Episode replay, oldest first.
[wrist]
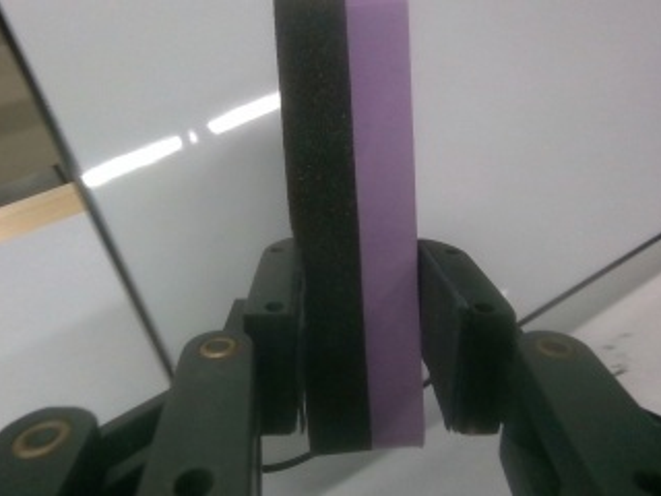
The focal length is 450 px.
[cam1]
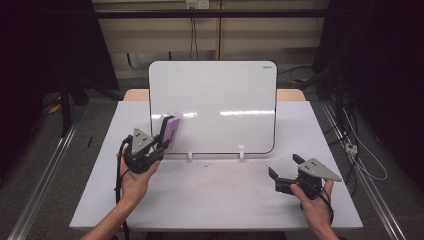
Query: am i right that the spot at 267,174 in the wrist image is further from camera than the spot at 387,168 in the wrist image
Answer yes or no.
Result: yes
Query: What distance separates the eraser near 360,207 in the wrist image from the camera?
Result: From the lens, the eraser near 360,207 in the wrist image is about 85 millimeters away.
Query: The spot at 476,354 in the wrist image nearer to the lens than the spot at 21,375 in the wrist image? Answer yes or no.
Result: yes
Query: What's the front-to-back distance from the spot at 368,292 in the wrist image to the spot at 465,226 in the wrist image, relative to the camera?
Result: How much farther the spot at 465,226 in the wrist image is than the spot at 368,292 in the wrist image from the camera: 107 millimeters.
